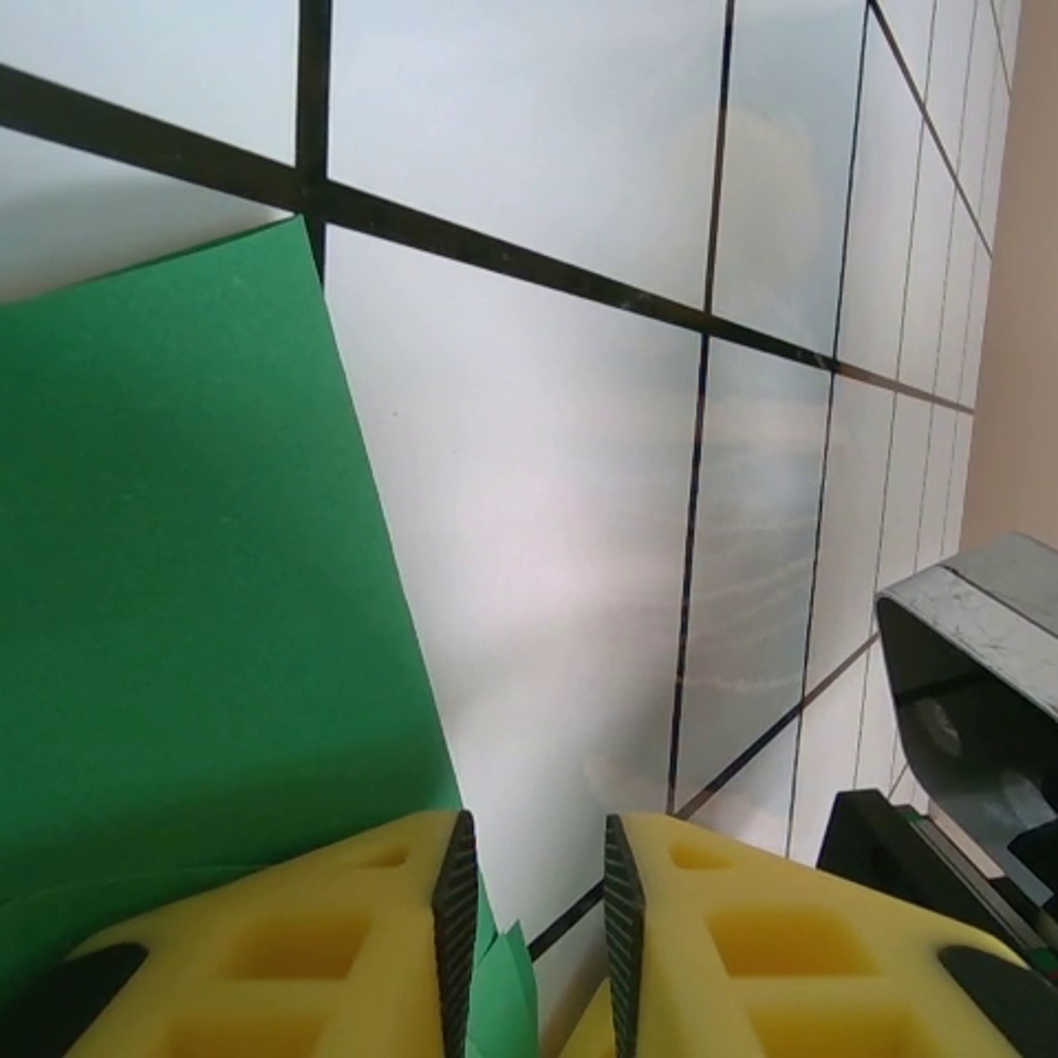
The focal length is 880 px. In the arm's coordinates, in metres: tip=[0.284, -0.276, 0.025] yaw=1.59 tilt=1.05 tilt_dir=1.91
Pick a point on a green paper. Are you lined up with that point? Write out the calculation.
Green paper: at (122, 649)
Going straight down, the gripper lands at: (424, 814)
Gap right in the picture ≈ -0.035 m
Gap up in the picture ≈ 0.030 m
Picture right, in the arm's axes = (cos(yaw), sin(yaw)) = (cos(1.59), sin(1.59)) = (-0.019, 1.000)
Picture up, in the arm's axes = (-sin(yaw), cos(yaw)) = (-1.000, -0.019)
Move = gap right · picture right + gap up · picture up = -0.035 · (-0.019, 1.000) + 0.030 · (-1.000, -0.019) = (-0.029, -0.036) m
Target = tip + move = (0.284, -0.276) + (-0.029, -0.036) = (0.255, -0.312) m
Distance to move = √((-0.029)² + (-0.036)²) = 0.046 m
Lined up (within 0.02 m)? 0.046 ≥ 0.02, so no
